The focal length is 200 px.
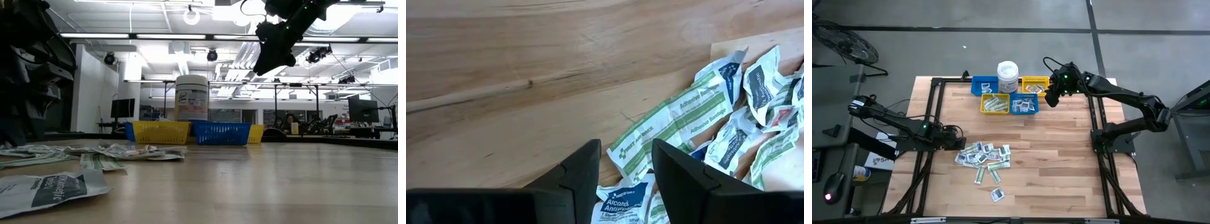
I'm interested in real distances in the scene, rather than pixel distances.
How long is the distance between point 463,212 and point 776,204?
0.06 meters

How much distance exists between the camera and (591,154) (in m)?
0.09

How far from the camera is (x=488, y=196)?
0.03 m

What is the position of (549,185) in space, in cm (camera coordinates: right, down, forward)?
(-1.6, 2.1, 5.8)

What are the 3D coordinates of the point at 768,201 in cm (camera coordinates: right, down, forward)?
(3.1, 1.7, 3.8)

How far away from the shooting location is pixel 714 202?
53 mm

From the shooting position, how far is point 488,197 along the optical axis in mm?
34

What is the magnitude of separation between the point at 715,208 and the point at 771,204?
1.8cm

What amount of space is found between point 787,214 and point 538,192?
0.147ft

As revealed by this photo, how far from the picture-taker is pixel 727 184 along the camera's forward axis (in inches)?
2.34

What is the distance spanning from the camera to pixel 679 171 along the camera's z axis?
7.2cm

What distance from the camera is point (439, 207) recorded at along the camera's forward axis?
0.114 feet

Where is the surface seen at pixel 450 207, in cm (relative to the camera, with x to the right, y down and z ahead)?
(-2.7, 1.6, 3.5)

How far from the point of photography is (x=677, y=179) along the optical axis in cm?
7.4

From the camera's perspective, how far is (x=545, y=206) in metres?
0.04
